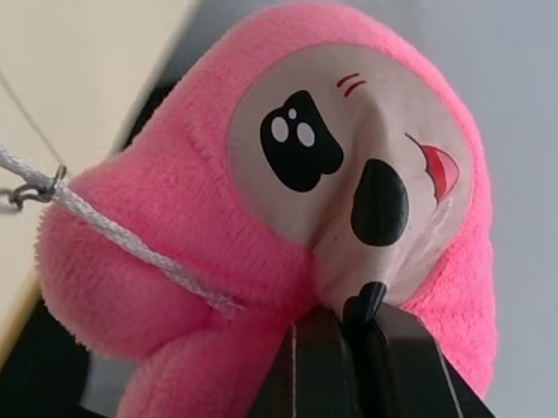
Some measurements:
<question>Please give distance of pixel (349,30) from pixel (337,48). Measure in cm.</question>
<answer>0.7 cm</answer>
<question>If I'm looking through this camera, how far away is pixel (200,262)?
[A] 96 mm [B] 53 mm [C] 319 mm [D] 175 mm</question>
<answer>[A] 96 mm</answer>
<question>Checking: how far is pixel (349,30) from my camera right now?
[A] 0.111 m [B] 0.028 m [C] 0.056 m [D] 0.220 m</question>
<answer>[A] 0.111 m</answer>
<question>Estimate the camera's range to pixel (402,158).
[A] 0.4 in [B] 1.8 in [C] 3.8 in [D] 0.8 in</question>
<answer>[C] 3.8 in</answer>
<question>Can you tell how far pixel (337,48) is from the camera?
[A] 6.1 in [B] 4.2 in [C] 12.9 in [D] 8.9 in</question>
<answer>[B] 4.2 in</answer>
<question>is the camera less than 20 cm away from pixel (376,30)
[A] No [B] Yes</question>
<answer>[B] Yes</answer>
